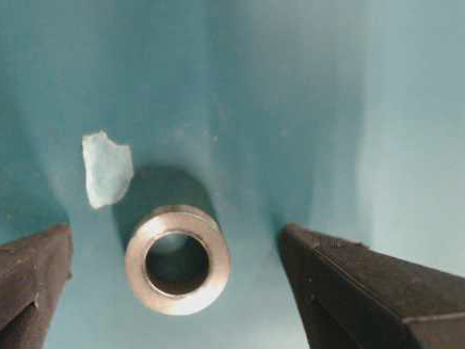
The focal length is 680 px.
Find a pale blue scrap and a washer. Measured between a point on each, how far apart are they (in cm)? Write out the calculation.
Pale blue scrap: at (107, 168), depth ≈ 16.3 cm
Washer: at (177, 260), depth ≈ 16.7 cm
Gap in the image plane ≈ 2.8 cm
Depth gap = 16.7 − 16.3 = 0.4 cm
Total distance = √(gap in the image plane² + depth gap²) = √(2.8² + 0.4²) = 2.8 cm
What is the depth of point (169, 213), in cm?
15.4
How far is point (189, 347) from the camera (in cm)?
17.2
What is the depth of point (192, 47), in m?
0.16
